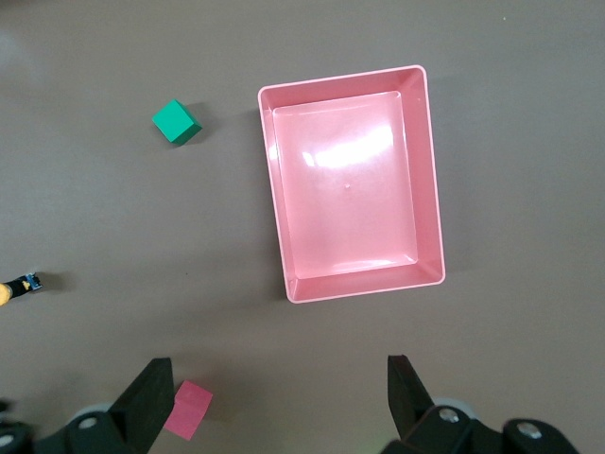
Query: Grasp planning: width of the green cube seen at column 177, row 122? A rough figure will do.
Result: approximately 0.05 metres
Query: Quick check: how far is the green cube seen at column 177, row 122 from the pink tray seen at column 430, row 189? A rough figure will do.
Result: approximately 0.41 metres
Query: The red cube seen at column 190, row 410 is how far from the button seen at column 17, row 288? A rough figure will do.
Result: approximately 0.36 metres
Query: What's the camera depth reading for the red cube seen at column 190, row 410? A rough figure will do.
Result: approximately 0.63 metres
